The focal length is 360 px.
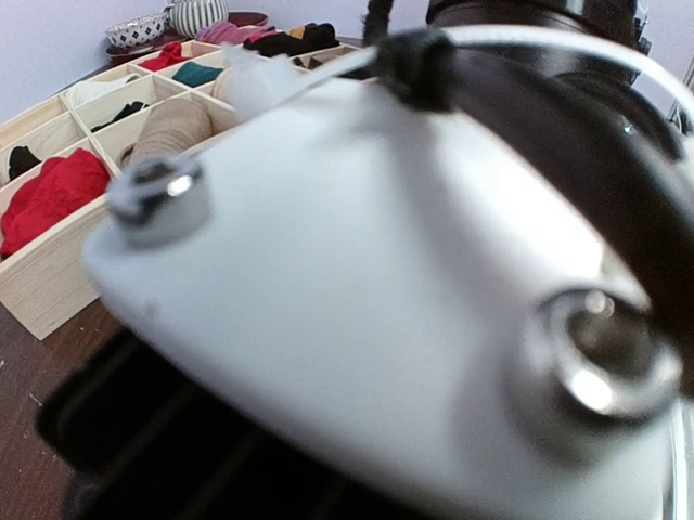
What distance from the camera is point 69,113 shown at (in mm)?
221

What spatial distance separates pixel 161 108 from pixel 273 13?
1.783 ft

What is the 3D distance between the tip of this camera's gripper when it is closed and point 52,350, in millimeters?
166

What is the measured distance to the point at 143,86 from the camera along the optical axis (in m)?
0.262

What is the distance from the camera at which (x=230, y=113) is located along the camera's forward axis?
0.680ft

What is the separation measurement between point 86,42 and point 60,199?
21.61 inches

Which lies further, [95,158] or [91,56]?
[91,56]

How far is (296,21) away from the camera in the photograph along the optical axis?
573mm

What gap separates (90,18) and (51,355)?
0.638m

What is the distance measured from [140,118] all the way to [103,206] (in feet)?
0.329

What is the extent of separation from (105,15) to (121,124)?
0.530 metres

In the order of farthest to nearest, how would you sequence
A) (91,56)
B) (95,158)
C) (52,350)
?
1. (91,56)
2. (95,158)
3. (52,350)

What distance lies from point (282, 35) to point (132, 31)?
380mm

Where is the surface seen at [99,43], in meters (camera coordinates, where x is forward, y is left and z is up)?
(0.457, 0.466, 0.410)

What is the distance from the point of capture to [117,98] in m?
0.250

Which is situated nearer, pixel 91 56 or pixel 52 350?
pixel 52 350

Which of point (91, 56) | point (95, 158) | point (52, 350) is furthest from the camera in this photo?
point (91, 56)

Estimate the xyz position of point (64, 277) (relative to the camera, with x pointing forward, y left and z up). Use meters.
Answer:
(0.142, 0.147, -0.004)

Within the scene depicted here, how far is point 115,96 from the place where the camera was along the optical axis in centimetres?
24.8

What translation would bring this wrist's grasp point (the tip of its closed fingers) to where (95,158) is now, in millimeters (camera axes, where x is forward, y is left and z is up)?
(79, 156, 119)

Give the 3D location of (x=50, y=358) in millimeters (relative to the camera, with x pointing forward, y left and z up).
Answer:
(138, 158, -45)

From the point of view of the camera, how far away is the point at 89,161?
16.9 cm

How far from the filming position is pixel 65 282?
0.144 meters

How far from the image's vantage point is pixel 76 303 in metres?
0.154
